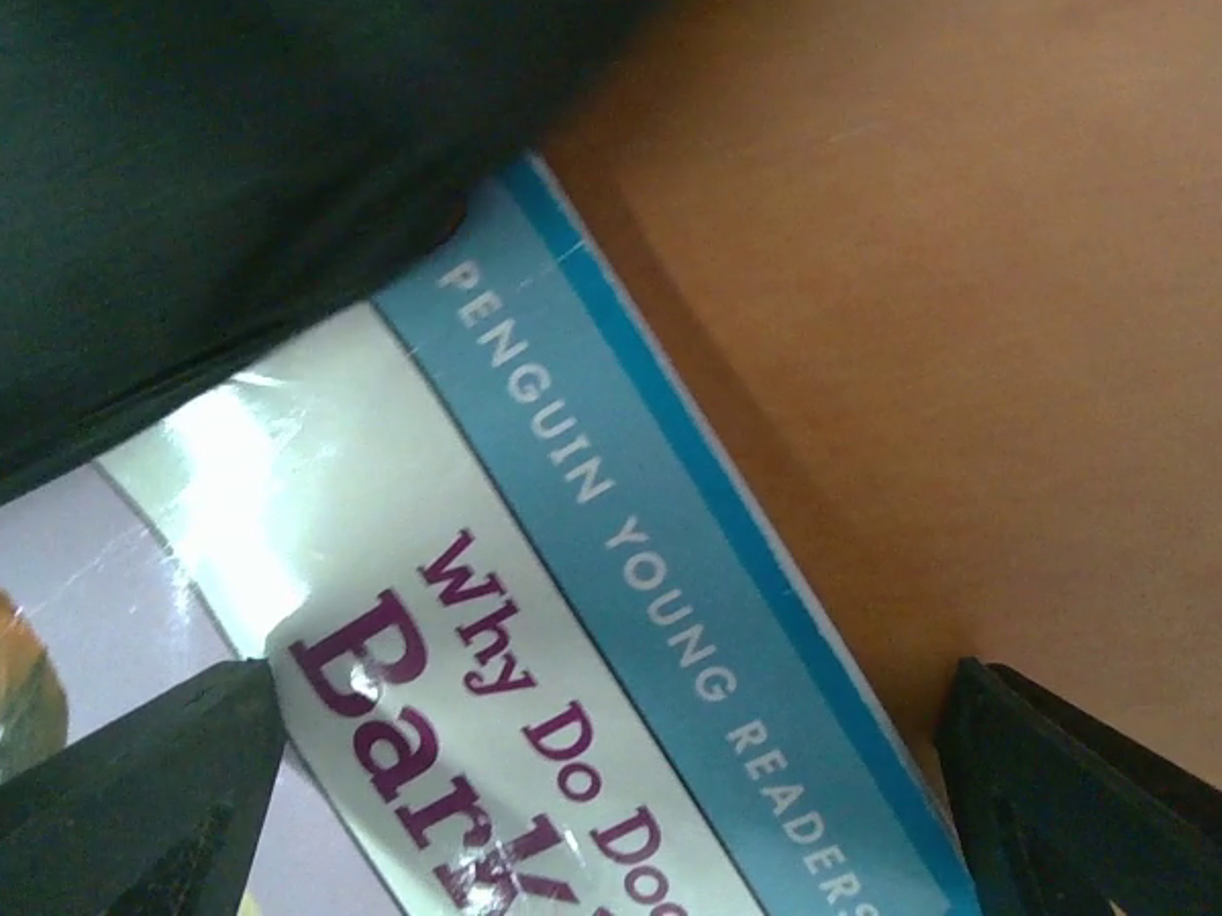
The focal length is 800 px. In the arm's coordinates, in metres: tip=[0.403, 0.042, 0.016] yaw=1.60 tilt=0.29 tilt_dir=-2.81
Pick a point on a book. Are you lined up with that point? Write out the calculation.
Book: pixel (572, 692)
Going straight down, the gripper lands at: (607, 708)
Gap right in the picture ≈ -0.004 m
Gap up in the picture ≈ 0.002 m
Picture right, in the arm's axes = (cos(yaw), sin(yaw)) = (cos(1.60), sin(1.60)) = (-0.029, 1.000)
Picture up, in the arm's axes = (-sin(yaw), cos(yaw)) = (-1.000, -0.029)
Move = gap right × picture right + gap up × picture up = -0.004 × (-0.029, 1.000) + 0.002 × (-1.000, -0.029) = (-0.002, -0.004) m
New position = tip + move = (0.403, 0.042) + (-0.002, -0.004) = (0.401, 0.038) m
Length of the move = √((-0.002)² + (-0.004)²) = 0.004 m
Lined up (within 0.02 m)? 0.004 < 0.02, so yes
